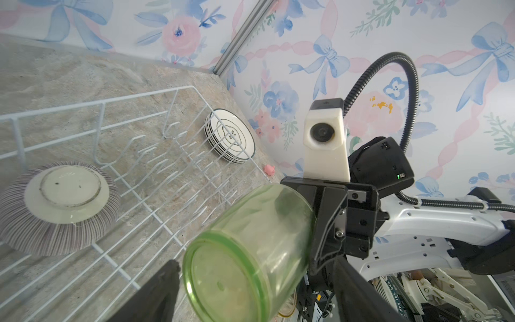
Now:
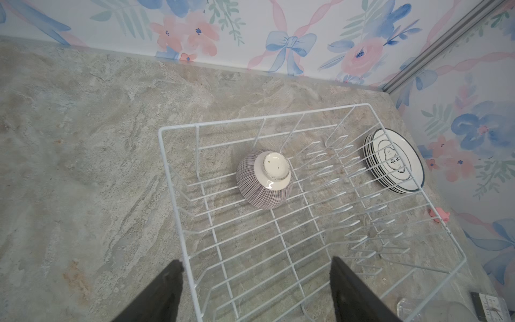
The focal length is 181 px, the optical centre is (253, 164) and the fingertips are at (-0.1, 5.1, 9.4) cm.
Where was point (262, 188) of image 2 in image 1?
[55, 227]
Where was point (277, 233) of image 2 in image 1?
[114, 268]
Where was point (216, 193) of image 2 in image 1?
out of view
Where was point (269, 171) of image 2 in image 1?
[57, 199]
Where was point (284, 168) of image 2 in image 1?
[92, 184]
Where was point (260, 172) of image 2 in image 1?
[42, 204]
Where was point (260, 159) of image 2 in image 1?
[35, 185]
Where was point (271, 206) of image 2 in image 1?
[90, 241]
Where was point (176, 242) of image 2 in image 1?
out of view
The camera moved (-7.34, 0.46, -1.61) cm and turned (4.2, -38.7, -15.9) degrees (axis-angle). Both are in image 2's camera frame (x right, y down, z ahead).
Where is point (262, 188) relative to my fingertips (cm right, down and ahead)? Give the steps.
Same point in image 1: (55, 227)
Lens distortion: small
With the camera's turn undone = (55, 227) rotated by (-4.2, 38.7, 15.9) degrees = (216, 193)
Disparity in x = 216 - 262 = -46 px
Pixels from centre = 216 - 253 = -37 px
Depth = (focal length · move right - pixels from centre · move ahead) / disparity = (181 · (-7.34) - (-37) · (-1.61)) / (-46) = (-1328.54 - 59.57) / (-46) = -1388.11 / (-46) = 30.2 cm
Right of the camera ≈ 1.5 cm
Down from the camera ≈ 3.7 cm
From the fingertips = (right, down, depth) - fingertips = (1.5, 3.7, 30.2) - (-0.1, 5.1, 9.4) = (1.6, -1.4, 20.8) cm
Between the fingers? no
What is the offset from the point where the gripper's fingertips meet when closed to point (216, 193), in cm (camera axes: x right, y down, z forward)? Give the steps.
Same point in image 1: out of view, so can't triangulate
Estimated depth ≈ 31.5 cm
Right of the camera ≈ -6.5 cm
Down from the camera ≈ 4.6 cm
From the fingertips = (right, down, depth) - fingertips = (-6.5, 4.6, 31.5) - (-0.1, 5.1, 9.4) = (-6.4, -0.5, 22.1) cm
Between the fingers? no
